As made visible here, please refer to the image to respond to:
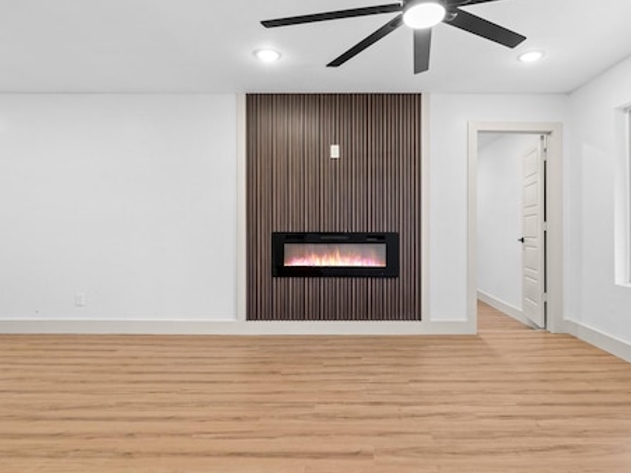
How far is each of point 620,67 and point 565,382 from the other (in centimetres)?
256

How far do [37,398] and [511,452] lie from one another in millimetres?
2763

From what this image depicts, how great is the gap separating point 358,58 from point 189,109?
6.26 ft

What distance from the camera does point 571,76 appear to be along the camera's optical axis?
330cm

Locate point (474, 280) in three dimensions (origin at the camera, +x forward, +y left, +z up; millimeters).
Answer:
(3829, -1622, -442)

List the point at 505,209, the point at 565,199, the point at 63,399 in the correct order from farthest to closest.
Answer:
the point at 505,209
the point at 565,199
the point at 63,399

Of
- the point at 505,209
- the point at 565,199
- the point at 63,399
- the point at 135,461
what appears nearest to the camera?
the point at 135,461

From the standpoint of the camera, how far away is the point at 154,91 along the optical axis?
13.3 feet

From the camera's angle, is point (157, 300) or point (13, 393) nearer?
point (13, 393)

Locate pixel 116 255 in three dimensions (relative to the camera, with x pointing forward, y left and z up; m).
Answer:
(4.17, 1.99, -0.19)

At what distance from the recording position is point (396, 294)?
3902mm

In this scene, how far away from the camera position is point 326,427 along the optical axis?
2.09 metres

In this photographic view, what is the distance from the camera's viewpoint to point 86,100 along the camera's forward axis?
13.7 feet

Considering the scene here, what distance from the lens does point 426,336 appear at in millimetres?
3796

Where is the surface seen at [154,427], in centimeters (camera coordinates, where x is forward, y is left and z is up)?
(217, 84, -101)

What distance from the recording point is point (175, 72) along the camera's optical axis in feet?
11.6

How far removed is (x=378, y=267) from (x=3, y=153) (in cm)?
398

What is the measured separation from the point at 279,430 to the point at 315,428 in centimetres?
19

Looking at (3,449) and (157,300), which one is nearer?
(3,449)

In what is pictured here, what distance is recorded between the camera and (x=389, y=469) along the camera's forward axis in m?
1.70

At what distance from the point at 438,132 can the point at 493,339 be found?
6.91 ft

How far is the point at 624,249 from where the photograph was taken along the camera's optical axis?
3.13 meters

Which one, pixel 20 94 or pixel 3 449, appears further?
pixel 20 94
